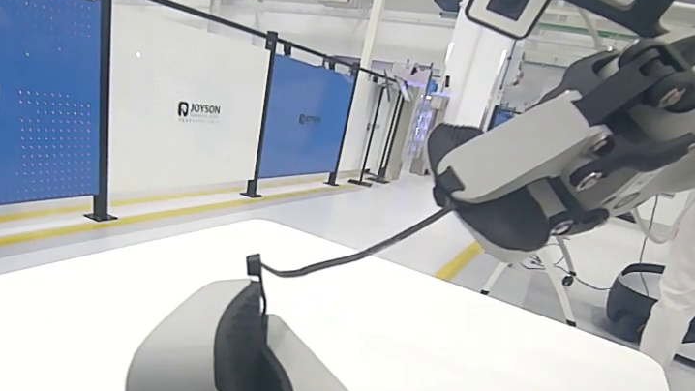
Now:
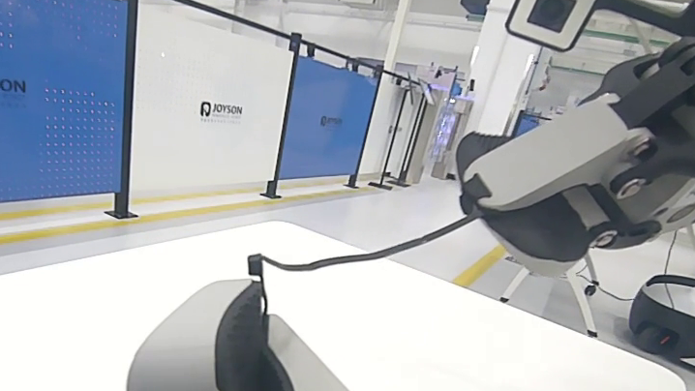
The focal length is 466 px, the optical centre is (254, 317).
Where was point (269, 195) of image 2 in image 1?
[250, 194]
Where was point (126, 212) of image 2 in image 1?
[105, 214]
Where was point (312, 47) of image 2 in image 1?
[288, 46]
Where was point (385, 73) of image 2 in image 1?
[362, 70]
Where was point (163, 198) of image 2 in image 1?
[142, 200]
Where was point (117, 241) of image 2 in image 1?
[96, 243]
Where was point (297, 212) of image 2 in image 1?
[278, 210]
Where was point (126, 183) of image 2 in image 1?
[104, 185]
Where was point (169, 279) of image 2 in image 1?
[151, 279]
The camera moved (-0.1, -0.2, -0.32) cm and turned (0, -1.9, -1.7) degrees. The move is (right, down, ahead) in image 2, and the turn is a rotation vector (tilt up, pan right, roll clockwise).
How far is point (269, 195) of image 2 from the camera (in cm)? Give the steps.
In image 1: (250, 194)
Lens distortion: small
Without the rotation = (250, 194) rotated by (0, 1.9, 1.7) degrees = (269, 194)
Shift in y = 194 - 195 = -1 px, too small to triangulate
Depth by eye ≈ 376.1 cm
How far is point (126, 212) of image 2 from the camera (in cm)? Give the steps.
In image 1: (105, 214)
Lens distortion: small
Without the rotation = (105, 214) rotated by (0, 1.9, 1.7) degrees = (125, 211)
Shift in x = 125 - 126 = -1 px, too small to triangulate
Depth by eye ≈ 267.7 cm
